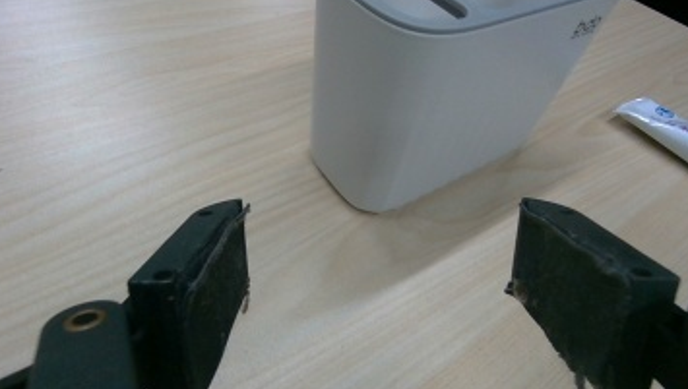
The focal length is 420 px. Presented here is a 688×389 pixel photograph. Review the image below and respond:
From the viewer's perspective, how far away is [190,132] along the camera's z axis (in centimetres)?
25.5

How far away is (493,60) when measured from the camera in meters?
0.175

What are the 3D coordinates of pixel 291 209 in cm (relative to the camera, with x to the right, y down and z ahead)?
(-2.8, 0.8, 22.7)

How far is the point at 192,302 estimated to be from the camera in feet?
0.223

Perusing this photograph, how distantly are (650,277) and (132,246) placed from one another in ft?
0.661

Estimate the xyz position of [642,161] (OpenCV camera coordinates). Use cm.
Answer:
(21.1, -2.3, 29.3)

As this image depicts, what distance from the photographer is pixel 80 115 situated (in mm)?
253

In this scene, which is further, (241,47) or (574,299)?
(241,47)

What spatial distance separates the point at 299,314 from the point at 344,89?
10.3 cm

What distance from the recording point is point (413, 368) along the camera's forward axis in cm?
18.0

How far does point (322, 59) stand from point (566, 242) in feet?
0.471

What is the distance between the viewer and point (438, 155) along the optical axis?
212 mm

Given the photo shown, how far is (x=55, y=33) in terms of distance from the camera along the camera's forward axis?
303 millimetres

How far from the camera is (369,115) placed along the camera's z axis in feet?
0.598

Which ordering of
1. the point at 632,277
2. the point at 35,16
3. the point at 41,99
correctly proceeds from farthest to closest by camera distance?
the point at 35,16
the point at 41,99
the point at 632,277

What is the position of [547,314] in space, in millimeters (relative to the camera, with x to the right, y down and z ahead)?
(42, 25, 86)

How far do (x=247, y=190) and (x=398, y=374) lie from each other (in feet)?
0.399

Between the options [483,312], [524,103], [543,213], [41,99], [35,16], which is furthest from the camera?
[35,16]

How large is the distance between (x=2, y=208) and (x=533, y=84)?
273 millimetres

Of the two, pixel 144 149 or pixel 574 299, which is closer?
pixel 574 299

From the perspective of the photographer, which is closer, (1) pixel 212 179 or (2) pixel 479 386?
(2) pixel 479 386

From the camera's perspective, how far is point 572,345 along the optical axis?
0.256 feet

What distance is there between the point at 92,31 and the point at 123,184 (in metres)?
0.160
